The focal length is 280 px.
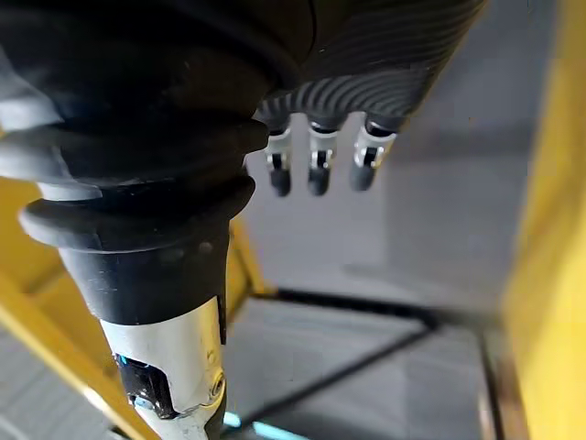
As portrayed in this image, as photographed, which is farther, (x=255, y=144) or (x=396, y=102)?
(x=396, y=102)

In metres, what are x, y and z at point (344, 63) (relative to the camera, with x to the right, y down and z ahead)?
(0.014, -0.041, 0.068)

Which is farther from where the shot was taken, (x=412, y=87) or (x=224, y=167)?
(x=412, y=87)

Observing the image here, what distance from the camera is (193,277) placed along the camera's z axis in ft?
0.211

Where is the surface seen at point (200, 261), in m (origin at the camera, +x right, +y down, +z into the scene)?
(-0.020, 0.007, 0.063)

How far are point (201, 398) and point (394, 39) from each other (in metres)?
0.105

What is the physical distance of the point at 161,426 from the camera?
0.261 feet

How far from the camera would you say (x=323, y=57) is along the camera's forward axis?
66 mm

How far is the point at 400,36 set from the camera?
60 mm

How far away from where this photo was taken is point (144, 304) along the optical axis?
62 mm

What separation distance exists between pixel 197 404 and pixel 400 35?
0.108m

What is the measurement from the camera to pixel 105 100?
0.132ft

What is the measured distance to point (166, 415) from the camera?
77mm

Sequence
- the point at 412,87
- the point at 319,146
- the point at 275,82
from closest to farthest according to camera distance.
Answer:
1. the point at 275,82
2. the point at 412,87
3. the point at 319,146

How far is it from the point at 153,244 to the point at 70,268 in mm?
21

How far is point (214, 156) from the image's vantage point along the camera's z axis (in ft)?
0.172

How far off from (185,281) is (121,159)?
3.0 centimetres

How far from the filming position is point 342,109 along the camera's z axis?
93mm

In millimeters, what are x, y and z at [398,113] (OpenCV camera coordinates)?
(40, -41, 98)

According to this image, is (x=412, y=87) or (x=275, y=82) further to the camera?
(x=412, y=87)

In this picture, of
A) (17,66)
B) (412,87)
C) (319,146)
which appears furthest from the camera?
(319,146)

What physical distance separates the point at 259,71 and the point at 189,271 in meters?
0.044

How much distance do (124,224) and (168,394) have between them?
5.1 centimetres
